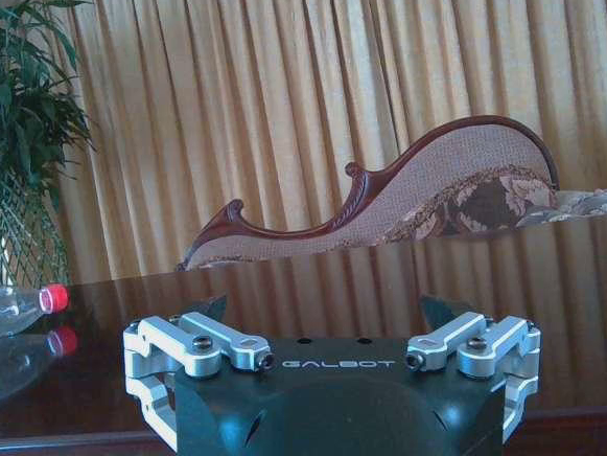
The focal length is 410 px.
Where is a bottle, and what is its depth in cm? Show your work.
Pixel: (6, 310)
Endpoints: (14, 286), (23, 329)
Span in the image = sqrt((23 - 14)**2 + (329 - 286)**2) = 44 px
True span ~ 4.8 cm
Distance from the camera = focal length * true span / span in the image = 410 * 4.8 / 44 = 44.7 cm
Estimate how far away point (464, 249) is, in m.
0.511
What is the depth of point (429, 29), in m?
2.257
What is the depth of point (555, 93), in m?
2.163
